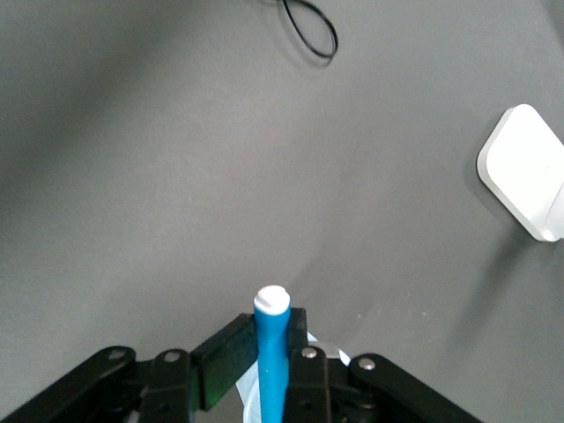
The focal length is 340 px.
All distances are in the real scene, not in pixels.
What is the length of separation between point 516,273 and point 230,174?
1.295 ft

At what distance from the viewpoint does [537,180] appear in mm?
429

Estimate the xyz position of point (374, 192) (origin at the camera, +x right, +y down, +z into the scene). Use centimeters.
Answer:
(9.7, -2.2, 36.9)

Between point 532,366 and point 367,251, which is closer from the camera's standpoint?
point 367,251

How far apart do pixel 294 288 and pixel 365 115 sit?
197 millimetres

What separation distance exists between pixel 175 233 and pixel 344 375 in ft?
0.735

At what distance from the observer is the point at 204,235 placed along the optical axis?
1.016ft

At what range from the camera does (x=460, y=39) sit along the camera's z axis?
0.409 meters

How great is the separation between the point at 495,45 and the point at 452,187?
7.70 inches

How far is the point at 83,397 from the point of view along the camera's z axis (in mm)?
94

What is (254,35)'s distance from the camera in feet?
1.061

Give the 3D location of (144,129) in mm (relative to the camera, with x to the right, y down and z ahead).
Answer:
(-120, -71, 292)

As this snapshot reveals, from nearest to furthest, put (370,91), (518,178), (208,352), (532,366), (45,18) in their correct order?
(208,352), (45,18), (370,91), (518,178), (532,366)

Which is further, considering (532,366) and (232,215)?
(532,366)

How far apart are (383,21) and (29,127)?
0.357 meters

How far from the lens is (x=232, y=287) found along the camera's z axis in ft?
1.044

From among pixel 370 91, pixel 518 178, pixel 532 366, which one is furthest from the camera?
pixel 532 366

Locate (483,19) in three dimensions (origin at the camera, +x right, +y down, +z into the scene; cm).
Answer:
(24.9, -24.1, 42.2)

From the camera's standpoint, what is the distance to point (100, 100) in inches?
11.03

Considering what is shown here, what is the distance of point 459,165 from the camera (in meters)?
0.410

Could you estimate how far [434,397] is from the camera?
9.4cm

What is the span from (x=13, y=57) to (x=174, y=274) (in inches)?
8.28

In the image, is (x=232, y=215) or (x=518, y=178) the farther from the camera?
(x=518, y=178)
